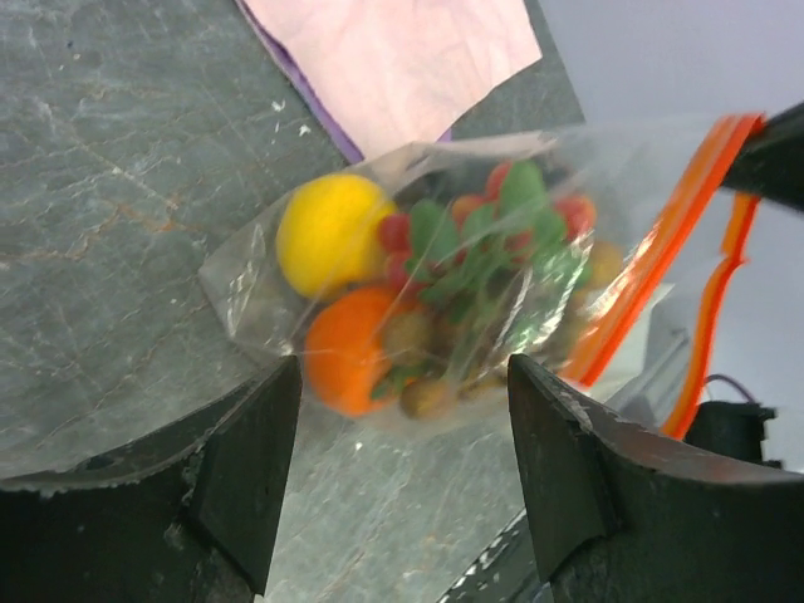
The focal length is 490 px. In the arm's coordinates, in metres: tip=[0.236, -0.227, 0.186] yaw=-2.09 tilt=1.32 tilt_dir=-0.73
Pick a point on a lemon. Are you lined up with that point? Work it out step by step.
Lemon: at (328, 244)
Spot straight below the gripper: (211, 421)
Gap right in the image ~ 0.032 m
Gap up in the image ~ 0.093 m
Image right, in the arm's axes = (cos(yaw), sin(yaw)) = (cos(-2.09), sin(-2.09)) = (-0.496, -0.868)
Image up, in the arm's axes = (-sin(yaw), cos(yaw)) = (0.868, -0.496)
Move = gap right * image right + gap up * image up = 0.032 * (-0.496, -0.868) + 0.093 * (0.868, -0.496) = (0.065, -0.074) m
Target = tip + move = (0.236, -0.227) + (0.065, -0.074) = (0.301, -0.301) m
Length of the move = sqrt(0.065**2 + (-0.074)**2) = 0.098 m
Lined up (within 0.02 m)? 0.098 >= 0.02, so no
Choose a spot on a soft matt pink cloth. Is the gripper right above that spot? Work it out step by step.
Soft matt pink cloth: at (395, 68)
Spot straight below the gripper: (211, 421)
Gap right in the image ~ 0.115 m
Gap up in the image ~ 0.316 m
Image right, in the arm's axes = (cos(yaw), sin(yaw)) = (cos(-2.09), sin(-2.09)) = (-0.496, -0.868)
Image up, in the arm's axes = (-sin(yaw), cos(yaw)) = (0.868, -0.496)
Move = gap right * image right + gap up * image up = 0.115 * (-0.496, -0.868) + 0.316 * (0.868, -0.496) = (0.217, -0.257) m
Target = tip + move = (0.236, -0.227) + (0.217, -0.257) = (0.453, -0.484) m
Length of the move = sqrt(0.217**2 + (-0.257)**2) = 0.336 m
Lined up (within 0.02 m)? 0.336 >= 0.02, so no
